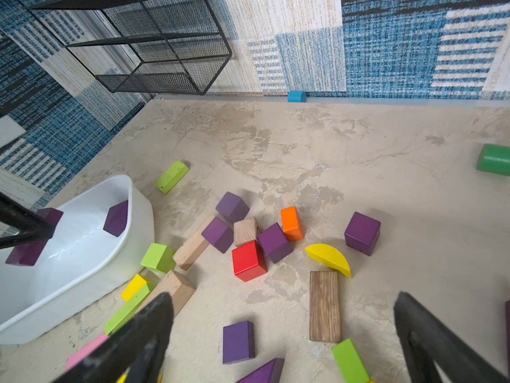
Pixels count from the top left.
Query: hmm, the purple cube at pixel (x=362, y=230)... left of my hand or right?
Result: right
Query: does the gripper need to shift right to line up with the red cube at pixel (x=249, y=262)
Result: no
Query: Would the red cube at pixel (x=249, y=262) remain out ahead of the end effector after it moves 5cm forward?
Result: yes
